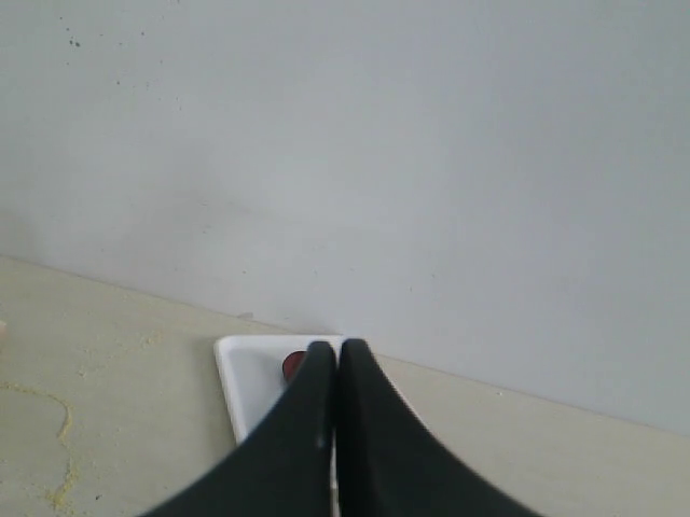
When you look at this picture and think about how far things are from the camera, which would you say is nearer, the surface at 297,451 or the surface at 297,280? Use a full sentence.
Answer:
Of the surface at 297,451 and the surface at 297,280, the camera is closer to the surface at 297,451.
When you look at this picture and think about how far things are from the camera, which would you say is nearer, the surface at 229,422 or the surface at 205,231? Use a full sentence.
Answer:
Of the surface at 229,422 and the surface at 205,231, the camera is closer to the surface at 229,422.
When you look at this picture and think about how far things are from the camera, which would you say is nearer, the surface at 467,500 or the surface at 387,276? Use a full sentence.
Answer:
Of the surface at 467,500 and the surface at 387,276, the camera is closer to the surface at 467,500.
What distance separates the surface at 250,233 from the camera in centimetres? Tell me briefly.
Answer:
The camera depth at the surface at 250,233 is 70.1 cm.
